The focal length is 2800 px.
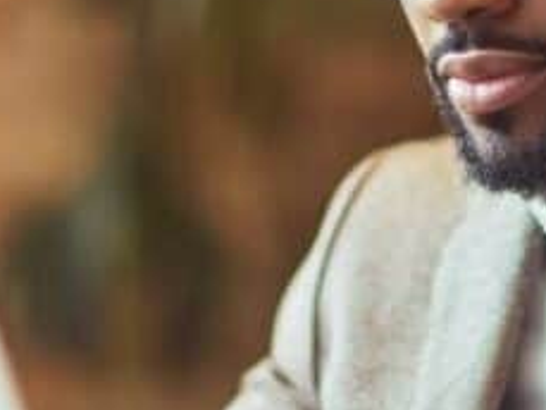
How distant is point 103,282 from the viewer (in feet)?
11.6

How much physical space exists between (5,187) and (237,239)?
34 cm

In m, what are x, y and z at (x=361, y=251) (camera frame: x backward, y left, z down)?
(-1.87, -0.06, 0.03)

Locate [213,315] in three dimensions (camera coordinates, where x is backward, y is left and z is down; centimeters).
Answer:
(-365, 8, 14)

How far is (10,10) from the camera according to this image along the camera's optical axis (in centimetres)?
397

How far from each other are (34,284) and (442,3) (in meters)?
2.07

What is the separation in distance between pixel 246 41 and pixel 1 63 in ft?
1.72

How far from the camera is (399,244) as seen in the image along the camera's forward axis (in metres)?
1.85

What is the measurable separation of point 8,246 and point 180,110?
1.00ft

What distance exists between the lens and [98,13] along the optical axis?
3700 mm

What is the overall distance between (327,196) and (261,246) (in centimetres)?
15

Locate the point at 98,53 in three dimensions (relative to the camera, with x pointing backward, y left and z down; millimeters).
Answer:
(-4042, 250, -218)

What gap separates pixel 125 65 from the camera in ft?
12.2

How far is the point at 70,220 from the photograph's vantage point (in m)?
3.55

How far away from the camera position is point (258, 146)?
150 inches

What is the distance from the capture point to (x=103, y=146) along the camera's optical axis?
11.7 ft

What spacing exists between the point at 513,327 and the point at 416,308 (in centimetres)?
12

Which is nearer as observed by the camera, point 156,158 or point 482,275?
point 482,275

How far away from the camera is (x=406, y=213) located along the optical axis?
1.87m
